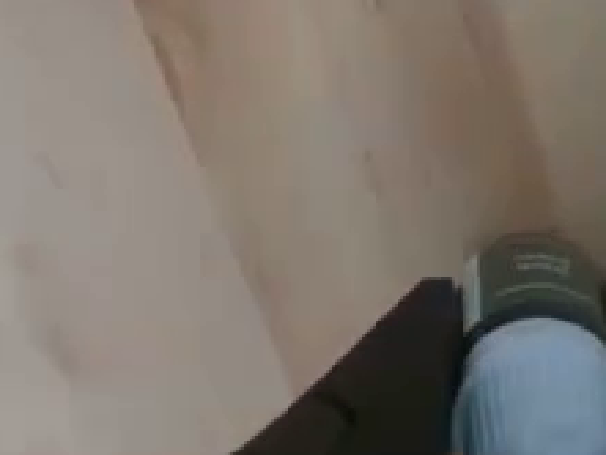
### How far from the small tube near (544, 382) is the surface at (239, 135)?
6.3 cm

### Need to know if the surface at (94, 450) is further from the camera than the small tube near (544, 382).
Yep

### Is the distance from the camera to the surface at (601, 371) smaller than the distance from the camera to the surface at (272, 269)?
Yep

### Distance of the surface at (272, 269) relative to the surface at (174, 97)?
2.8 cm

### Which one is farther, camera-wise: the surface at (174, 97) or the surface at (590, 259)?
The surface at (174, 97)

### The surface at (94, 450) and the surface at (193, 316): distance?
3.9 cm

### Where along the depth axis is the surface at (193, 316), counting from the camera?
14.4 cm

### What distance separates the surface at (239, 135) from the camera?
12.7 cm

